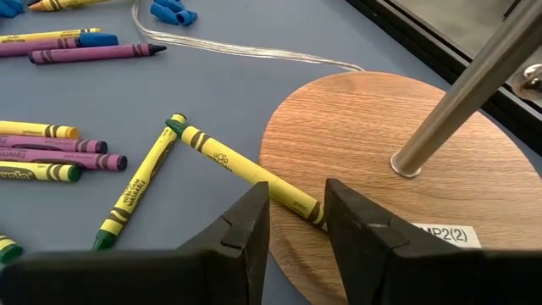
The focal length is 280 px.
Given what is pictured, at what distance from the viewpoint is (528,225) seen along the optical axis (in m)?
0.12

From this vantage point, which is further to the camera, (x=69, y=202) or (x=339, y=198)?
(x=69, y=202)

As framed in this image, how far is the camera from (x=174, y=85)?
19.4cm

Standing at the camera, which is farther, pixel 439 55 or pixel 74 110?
pixel 439 55

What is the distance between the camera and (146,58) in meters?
0.21

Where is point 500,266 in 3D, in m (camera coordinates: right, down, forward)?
(0.030, 0.015, 0.035)

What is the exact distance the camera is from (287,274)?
0.12 metres

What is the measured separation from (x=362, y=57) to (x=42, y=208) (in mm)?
238

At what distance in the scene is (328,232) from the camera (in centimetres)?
10.2

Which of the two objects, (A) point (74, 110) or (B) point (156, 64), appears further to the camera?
(B) point (156, 64)

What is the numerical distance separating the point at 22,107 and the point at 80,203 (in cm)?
8.8

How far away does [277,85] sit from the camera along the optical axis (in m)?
0.20

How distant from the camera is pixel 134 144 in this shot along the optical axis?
164 millimetres

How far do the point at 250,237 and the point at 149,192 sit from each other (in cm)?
10.2

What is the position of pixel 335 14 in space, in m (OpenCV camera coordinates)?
(0.065, -0.133, 0.266)

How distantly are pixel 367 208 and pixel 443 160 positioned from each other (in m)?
0.08

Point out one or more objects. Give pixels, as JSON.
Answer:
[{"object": "thin clear cable", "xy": [246, 51]}]

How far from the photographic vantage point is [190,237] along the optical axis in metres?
0.14
